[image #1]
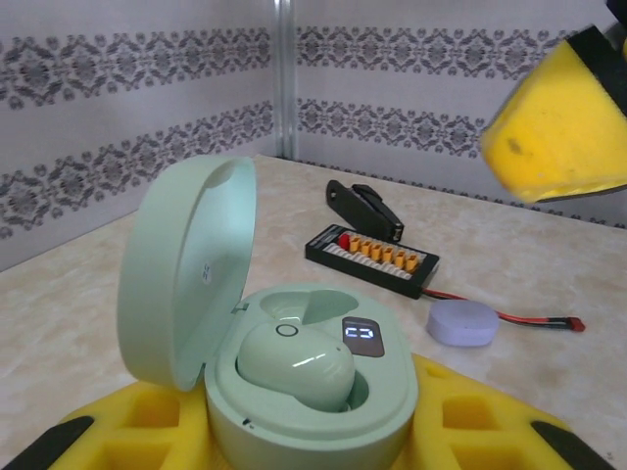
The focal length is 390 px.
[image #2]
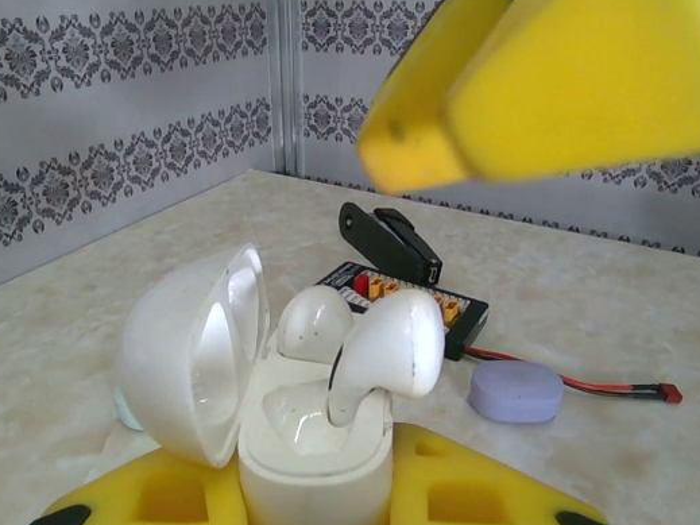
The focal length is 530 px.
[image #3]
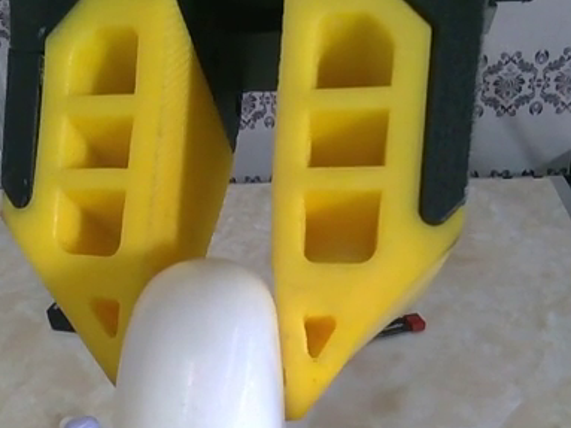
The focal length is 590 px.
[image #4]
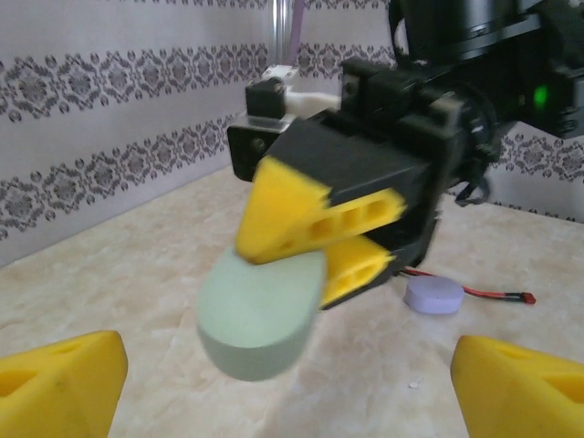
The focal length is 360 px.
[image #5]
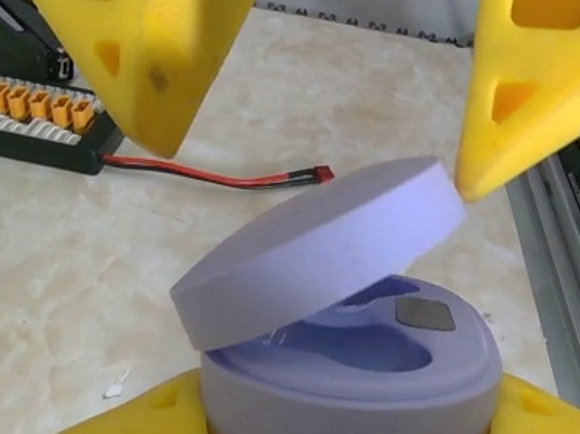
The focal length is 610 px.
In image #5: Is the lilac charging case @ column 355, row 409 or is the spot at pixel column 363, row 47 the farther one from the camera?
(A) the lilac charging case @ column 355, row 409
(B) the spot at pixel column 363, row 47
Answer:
B
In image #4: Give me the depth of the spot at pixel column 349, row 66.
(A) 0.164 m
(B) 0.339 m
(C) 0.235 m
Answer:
A
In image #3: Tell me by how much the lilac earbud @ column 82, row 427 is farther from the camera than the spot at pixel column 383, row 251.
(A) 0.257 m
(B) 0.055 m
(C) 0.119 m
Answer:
A
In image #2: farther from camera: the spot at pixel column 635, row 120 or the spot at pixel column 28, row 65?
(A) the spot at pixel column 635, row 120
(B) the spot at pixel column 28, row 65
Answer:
B
